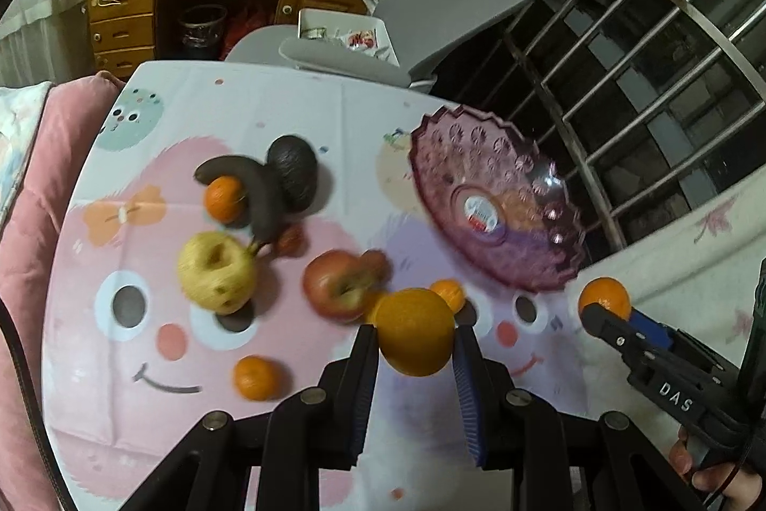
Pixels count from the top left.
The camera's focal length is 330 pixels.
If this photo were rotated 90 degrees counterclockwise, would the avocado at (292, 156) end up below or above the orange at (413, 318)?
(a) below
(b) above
a
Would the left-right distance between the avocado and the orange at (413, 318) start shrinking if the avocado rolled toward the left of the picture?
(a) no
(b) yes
a
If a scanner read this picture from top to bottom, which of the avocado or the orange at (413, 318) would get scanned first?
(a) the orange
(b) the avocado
b
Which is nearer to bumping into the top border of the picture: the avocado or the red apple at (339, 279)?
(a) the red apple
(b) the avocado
b
